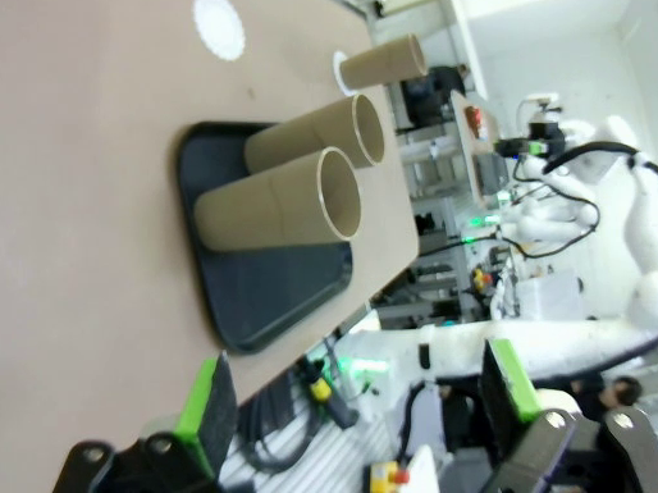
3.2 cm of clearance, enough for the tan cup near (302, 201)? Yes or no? no
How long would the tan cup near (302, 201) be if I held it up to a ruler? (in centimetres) around 16.6 cm
